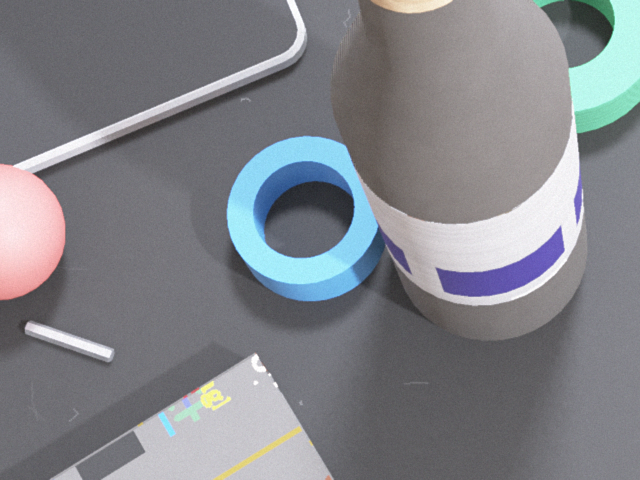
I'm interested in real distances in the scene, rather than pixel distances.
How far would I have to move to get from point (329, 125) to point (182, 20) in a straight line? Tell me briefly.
It comes to 0.061 m.
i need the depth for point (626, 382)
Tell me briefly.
The depth is 0.624 m.
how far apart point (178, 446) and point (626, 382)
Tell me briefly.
That's roughly 0.137 m.
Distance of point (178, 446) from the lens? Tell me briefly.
Approximately 0.618 m.
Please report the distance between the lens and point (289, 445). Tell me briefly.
I'd estimate 0.612 m.
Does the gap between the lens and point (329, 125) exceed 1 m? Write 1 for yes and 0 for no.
0
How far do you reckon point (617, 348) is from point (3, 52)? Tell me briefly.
Somewhere around 0.224 m.
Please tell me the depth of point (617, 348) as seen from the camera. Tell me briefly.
Around 0.628 m.
